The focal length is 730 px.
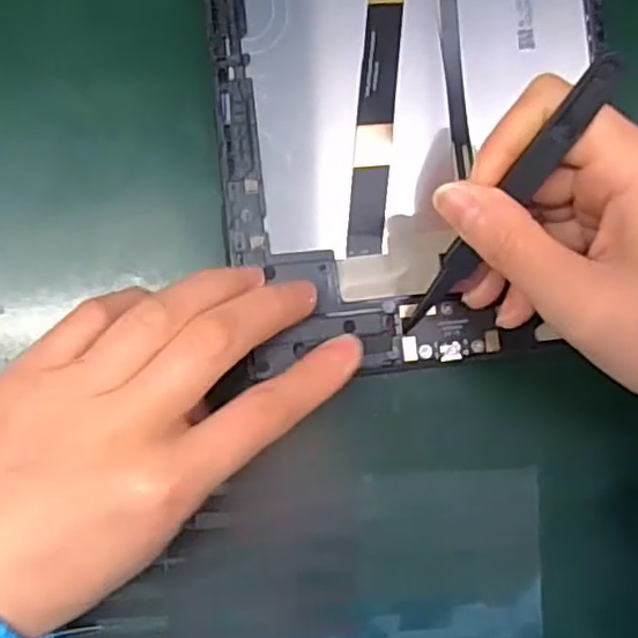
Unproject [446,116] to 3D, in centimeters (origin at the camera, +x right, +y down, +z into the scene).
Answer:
(4.9, -7.7, 27.5)

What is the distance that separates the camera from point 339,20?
0.27 metres

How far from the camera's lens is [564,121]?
8.25 inches

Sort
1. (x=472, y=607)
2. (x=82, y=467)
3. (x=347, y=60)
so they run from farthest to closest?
(x=472, y=607)
(x=347, y=60)
(x=82, y=467)

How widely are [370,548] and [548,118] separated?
183 millimetres

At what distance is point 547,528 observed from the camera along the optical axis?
301 mm

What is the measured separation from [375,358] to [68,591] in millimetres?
125

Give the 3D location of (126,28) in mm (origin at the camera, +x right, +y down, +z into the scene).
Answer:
(-74, -112, 282)

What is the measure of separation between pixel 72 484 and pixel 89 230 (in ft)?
0.35

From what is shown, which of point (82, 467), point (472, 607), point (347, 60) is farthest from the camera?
point (472, 607)

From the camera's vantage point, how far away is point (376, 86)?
0.893ft

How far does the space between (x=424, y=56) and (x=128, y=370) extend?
0.16 meters

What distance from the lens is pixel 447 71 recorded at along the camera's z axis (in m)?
0.28

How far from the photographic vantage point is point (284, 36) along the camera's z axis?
0.884 ft

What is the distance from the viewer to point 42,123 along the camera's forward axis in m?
0.28

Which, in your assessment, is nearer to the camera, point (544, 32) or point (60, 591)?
point (60, 591)

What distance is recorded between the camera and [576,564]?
298mm

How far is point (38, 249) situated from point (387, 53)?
0.15 meters

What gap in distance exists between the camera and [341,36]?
271 mm

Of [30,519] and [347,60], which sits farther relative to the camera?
[347,60]

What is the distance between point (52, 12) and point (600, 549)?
11.92 inches

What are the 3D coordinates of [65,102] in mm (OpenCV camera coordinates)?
(-96, -82, 280)
